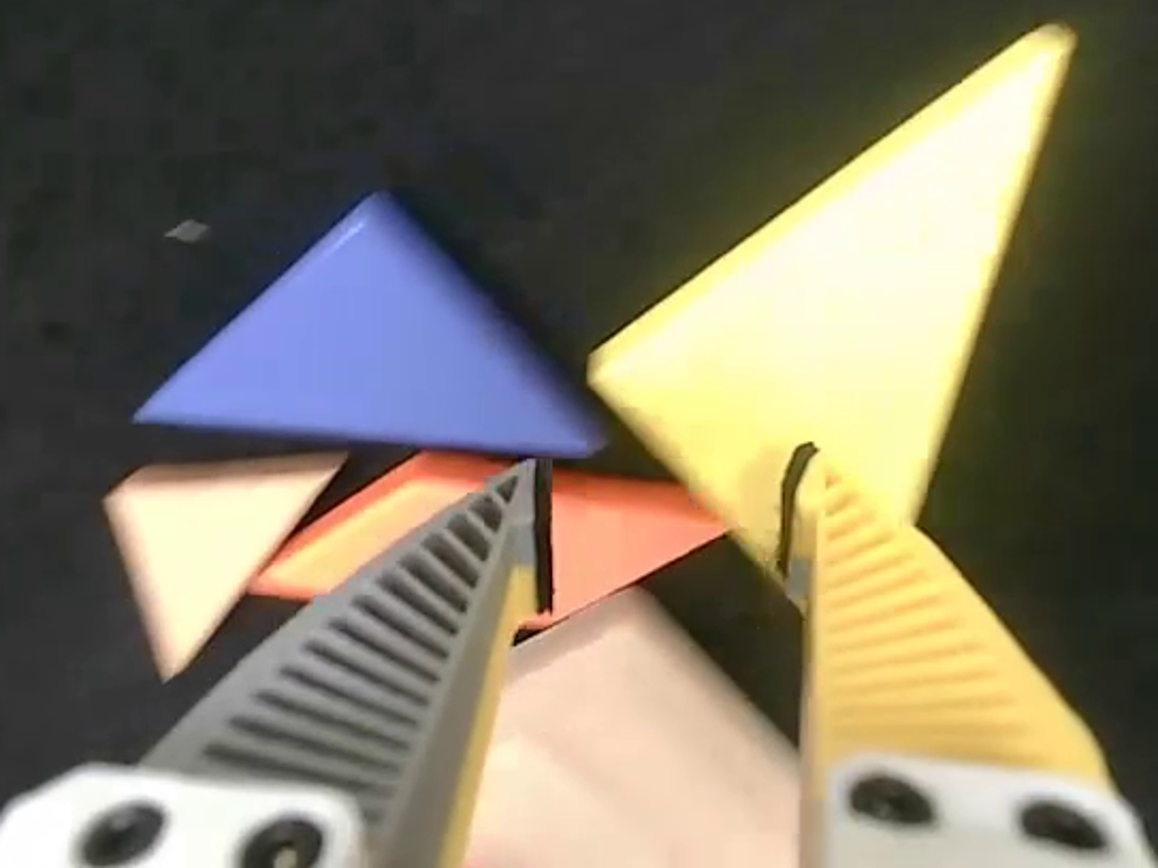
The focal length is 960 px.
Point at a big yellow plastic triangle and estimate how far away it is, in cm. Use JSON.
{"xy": [834, 303], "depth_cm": 13.5}
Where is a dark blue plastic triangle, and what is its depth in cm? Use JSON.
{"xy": [376, 346], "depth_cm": 14.1}
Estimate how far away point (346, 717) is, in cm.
8.4
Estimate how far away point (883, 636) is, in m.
0.098
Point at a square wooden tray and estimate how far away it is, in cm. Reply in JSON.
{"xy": [621, 741], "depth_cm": 17.8}
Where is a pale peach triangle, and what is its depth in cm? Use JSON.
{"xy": [195, 538], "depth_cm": 16.0}
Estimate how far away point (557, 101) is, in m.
0.128
